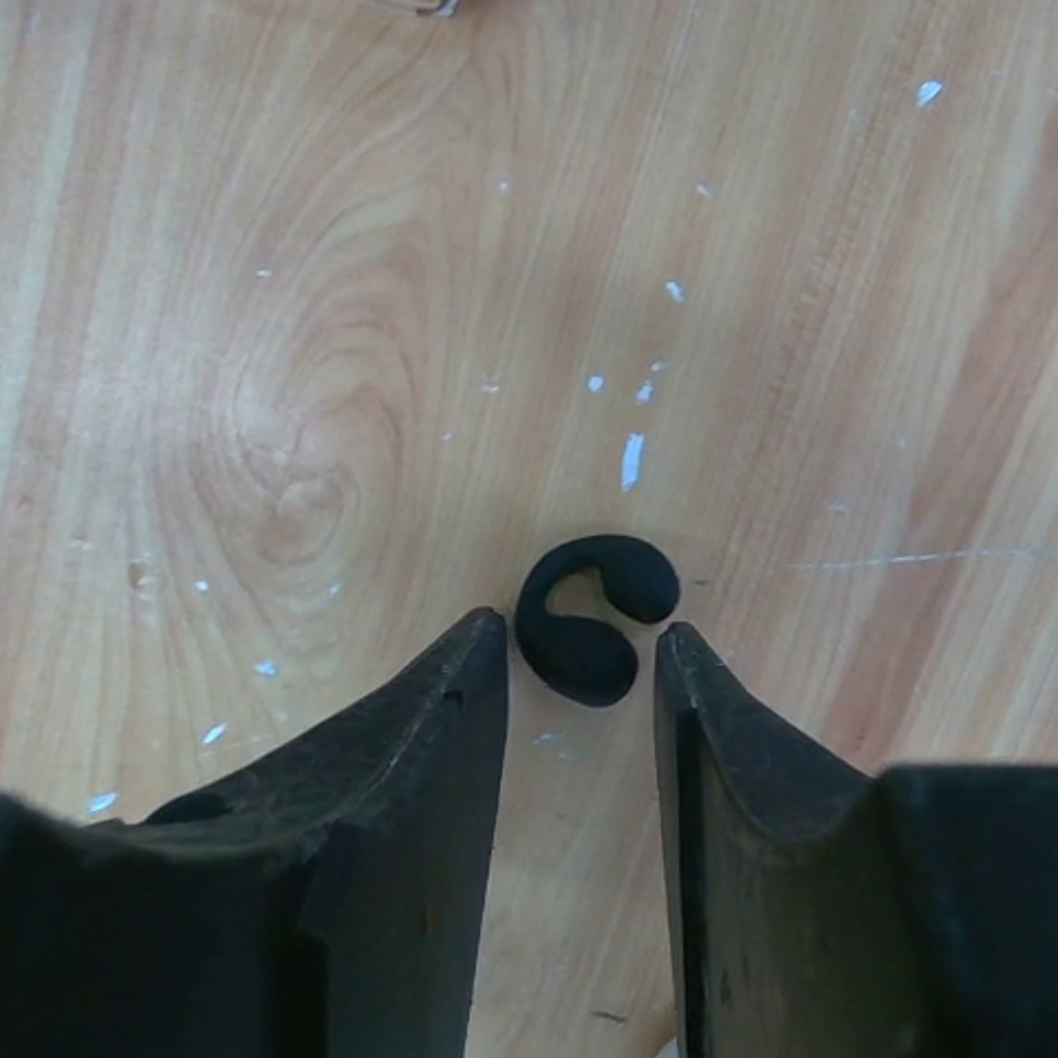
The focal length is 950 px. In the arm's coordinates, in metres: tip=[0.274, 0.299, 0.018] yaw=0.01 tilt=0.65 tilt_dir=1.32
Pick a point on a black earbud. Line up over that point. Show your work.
Black earbud: at (580, 655)
Going straight down, the gripper lands at: (573, 632)
Error right in the image ≈ 0.001 m
Error up in the image ≈ -0.004 m
Image right, in the arm's axes = (cos(yaw), sin(yaw)) = (cos(0.01), sin(0.01)) = (1.000, 0.010)
Image up, in the arm's axes = (-sin(yaw), cos(yaw)) = (-0.010, 1.000)
Move = error right × image right + error up × image up = 0.001 × (1.000, 0.010) + (-0.004) × (-0.010, 1.000) = (0.001, -0.004) m
New position = tip + move = (0.274, 0.299) + (0.001, -0.004) = (0.275, 0.295) m
Distance to move = √(0.001² + (-0.004)²) = 0.004 m
Lined up before the move (within 0.02 m)? 0.004 < 0.02, so yes
